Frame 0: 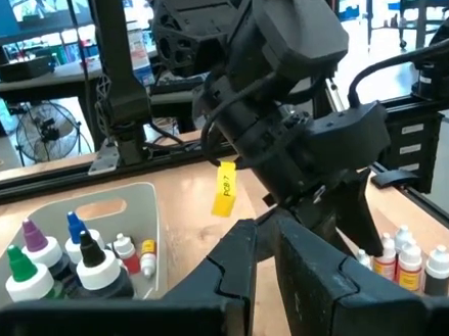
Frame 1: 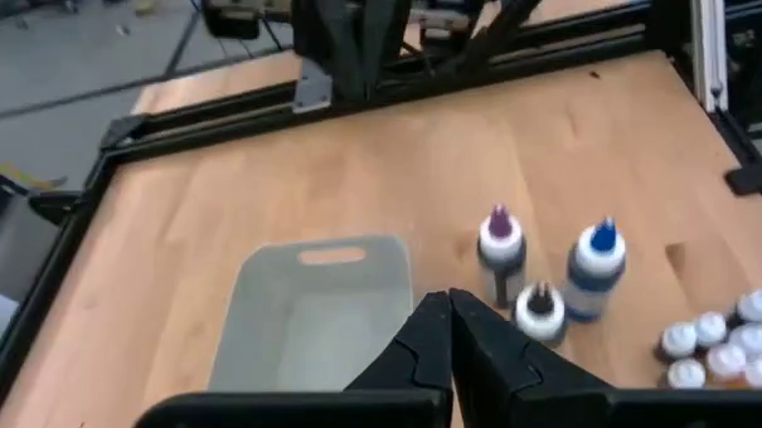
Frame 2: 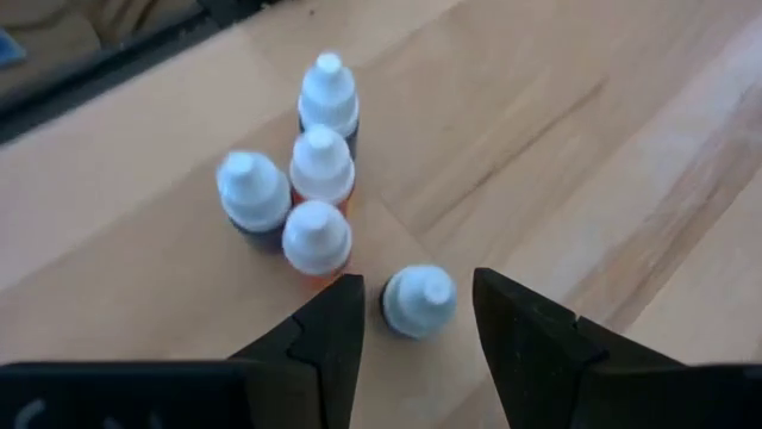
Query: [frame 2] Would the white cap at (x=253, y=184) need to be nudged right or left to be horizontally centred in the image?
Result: Right.
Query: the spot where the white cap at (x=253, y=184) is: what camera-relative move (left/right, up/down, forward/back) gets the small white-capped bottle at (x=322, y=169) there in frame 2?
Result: Left: 1.5 centimetres, then down: 0.4 centimetres, then back: 0.5 centimetres.
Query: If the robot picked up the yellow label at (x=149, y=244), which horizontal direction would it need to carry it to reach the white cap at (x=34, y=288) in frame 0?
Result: Left.
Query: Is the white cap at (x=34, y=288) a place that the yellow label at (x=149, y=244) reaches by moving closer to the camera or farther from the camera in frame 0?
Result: Closer.
